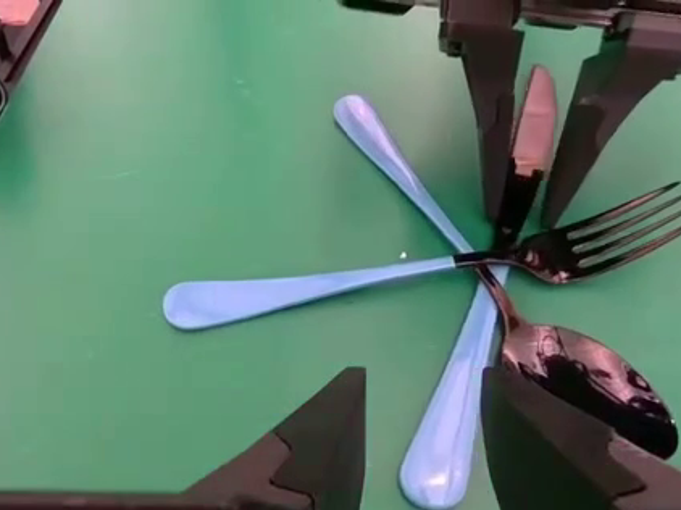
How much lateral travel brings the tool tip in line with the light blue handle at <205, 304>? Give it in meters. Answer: 0.074 metres left
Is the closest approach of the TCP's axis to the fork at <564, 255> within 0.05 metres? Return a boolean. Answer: false
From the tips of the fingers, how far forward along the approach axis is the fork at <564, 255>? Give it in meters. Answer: 0.110 metres
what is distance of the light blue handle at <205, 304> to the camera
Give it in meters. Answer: 0.196 metres
